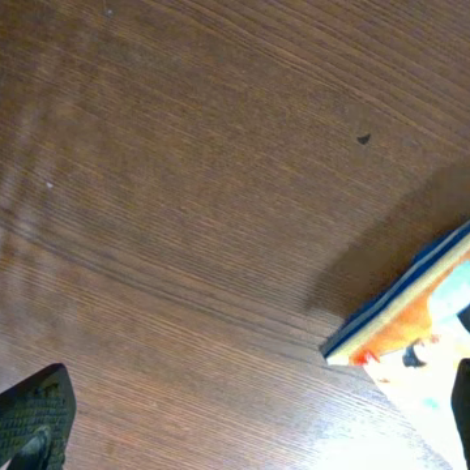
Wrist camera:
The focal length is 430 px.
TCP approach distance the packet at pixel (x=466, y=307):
129 millimetres.
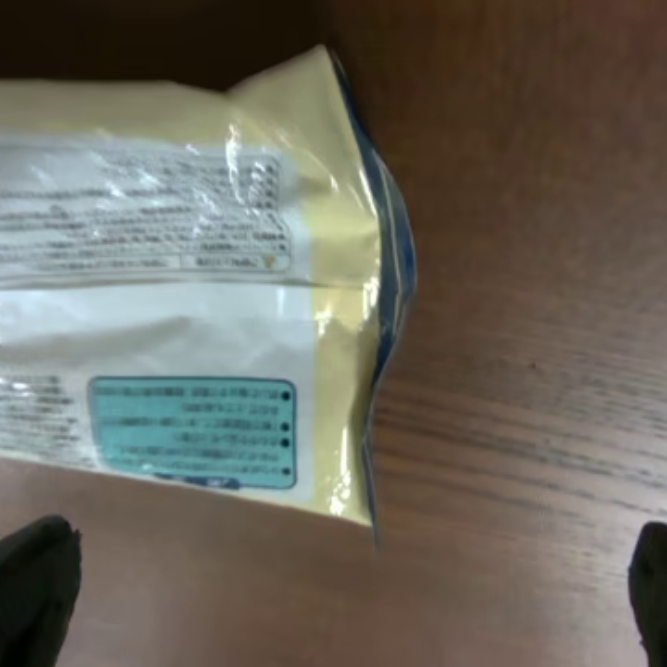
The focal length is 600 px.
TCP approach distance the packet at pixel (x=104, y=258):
80 millimetres.
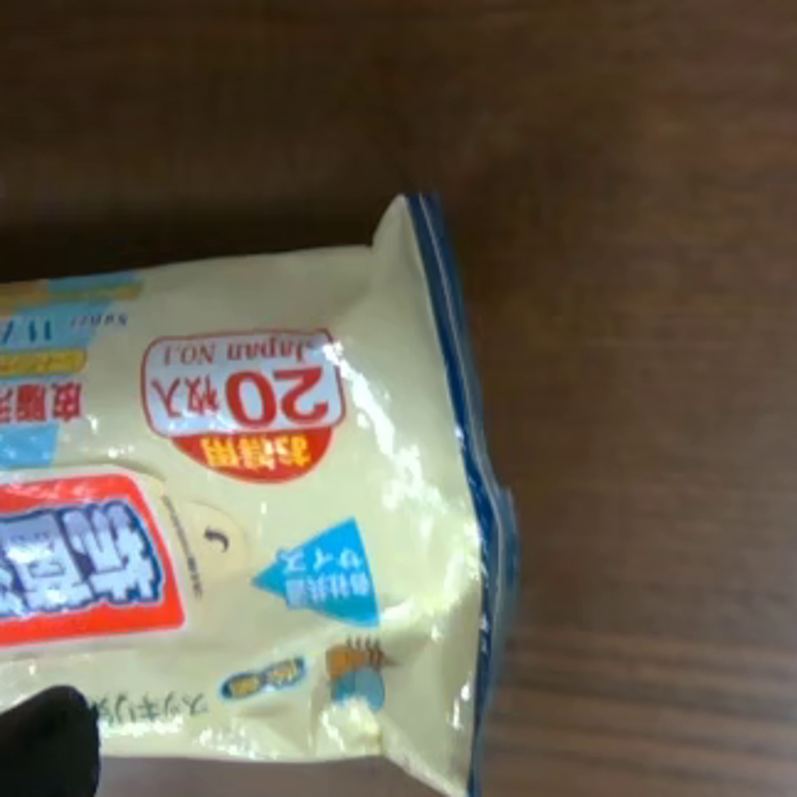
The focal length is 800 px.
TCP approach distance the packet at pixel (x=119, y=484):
65 millimetres.
